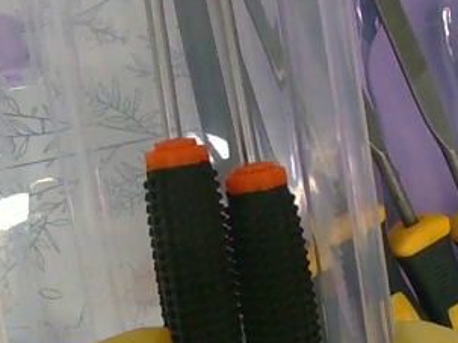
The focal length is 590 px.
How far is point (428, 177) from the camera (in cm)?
23.6
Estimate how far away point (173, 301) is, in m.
0.095
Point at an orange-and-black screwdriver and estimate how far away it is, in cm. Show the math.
Pixel: (185, 206)
Opposite edges: (146, 178), (213, 168)
Size in the image = √((213 − 146)² + (178 − 168)²) = 68 px
Physical size ≈ 1.1 cm
Depth = focal length × physical size ÷ size in the image = 590 × 1.1 ÷ 68 = 9.5 cm
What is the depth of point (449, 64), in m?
0.228
